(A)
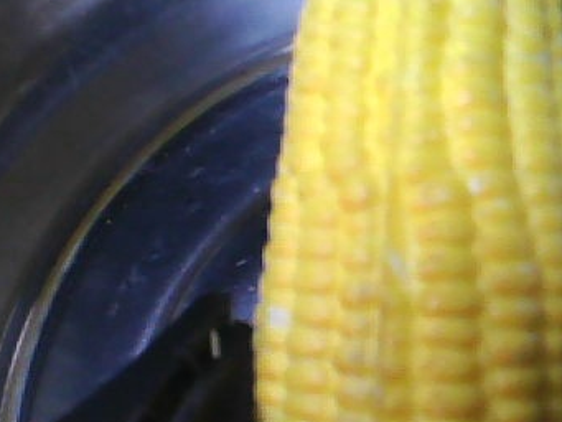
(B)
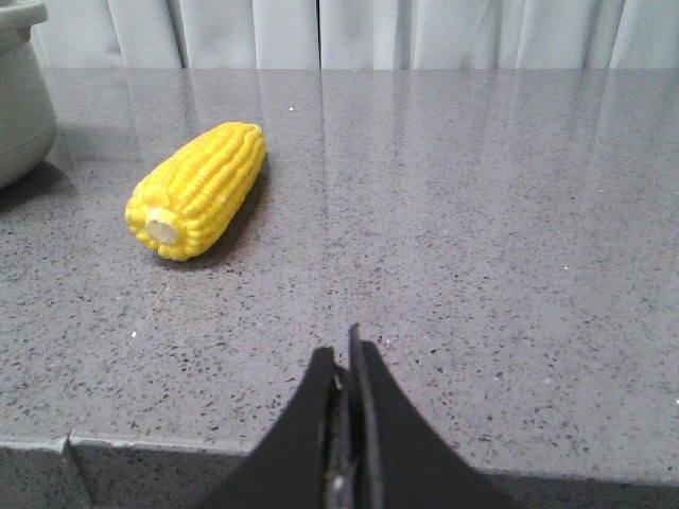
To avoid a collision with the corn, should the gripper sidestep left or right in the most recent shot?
Right
